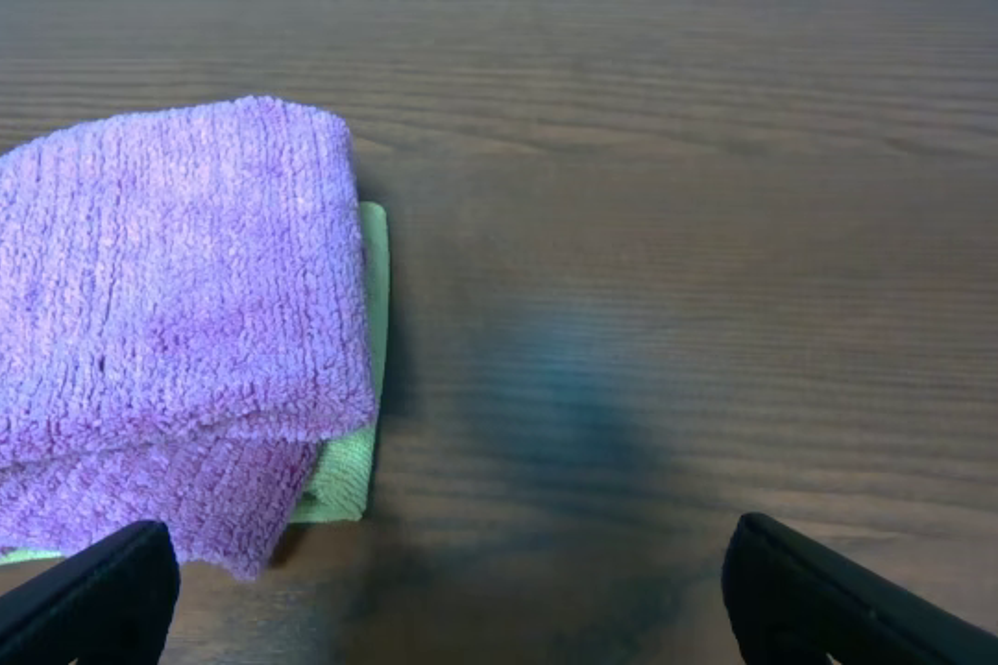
- Tell me how much farther the gripper must advance to line up with the purple cloth at 108,377. (Unit: m) Just the number.
= 0.062
- Is the green cloth at 333,501 less than 0.04 m away from the gripper tips or not? (Y/N)
= N
- How far across, left or right, is the purple cloth at 108,377 from the jaws, in m? Just the number. Use signs: + is right.
= -0.084
